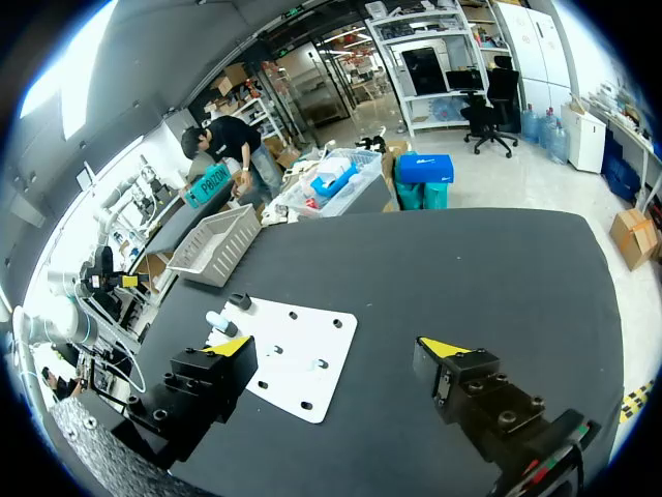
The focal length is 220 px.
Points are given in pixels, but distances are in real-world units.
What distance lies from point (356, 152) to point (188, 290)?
2.557 feet

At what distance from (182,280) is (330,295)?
0.62 metres

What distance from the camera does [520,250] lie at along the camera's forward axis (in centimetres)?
24.7

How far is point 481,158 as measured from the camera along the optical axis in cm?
166.5

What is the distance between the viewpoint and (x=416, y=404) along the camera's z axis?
19.3cm

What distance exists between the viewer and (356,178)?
2.341 feet

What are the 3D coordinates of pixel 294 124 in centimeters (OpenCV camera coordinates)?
(-68.4, -223.7, 306.9)

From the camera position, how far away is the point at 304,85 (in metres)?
3.99

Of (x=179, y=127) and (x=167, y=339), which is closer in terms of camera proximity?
(x=167, y=339)

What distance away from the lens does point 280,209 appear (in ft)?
3.54

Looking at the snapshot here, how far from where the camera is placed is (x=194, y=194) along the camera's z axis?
3.972 feet

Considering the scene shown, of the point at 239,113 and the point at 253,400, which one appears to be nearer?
the point at 253,400

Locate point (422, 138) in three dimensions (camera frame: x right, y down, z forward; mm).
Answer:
(1152, -1617, 2409)

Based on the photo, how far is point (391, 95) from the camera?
3334 millimetres

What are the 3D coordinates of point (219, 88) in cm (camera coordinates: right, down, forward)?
(-204.2, -302.4, 254.2)

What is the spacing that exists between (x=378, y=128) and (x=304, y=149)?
1304 mm

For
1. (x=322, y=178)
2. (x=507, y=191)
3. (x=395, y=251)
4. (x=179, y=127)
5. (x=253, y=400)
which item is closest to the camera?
(x=253, y=400)

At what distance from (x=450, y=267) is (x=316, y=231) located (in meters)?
0.30

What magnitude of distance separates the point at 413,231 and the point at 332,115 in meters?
5.42

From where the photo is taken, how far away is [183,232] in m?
1.14

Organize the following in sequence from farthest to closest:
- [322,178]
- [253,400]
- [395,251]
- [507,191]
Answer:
1. [507,191]
2. [322,178]
3. [395,251]
4. [253,400]

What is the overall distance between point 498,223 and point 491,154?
2175mm

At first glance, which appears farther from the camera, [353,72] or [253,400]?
[353,72]
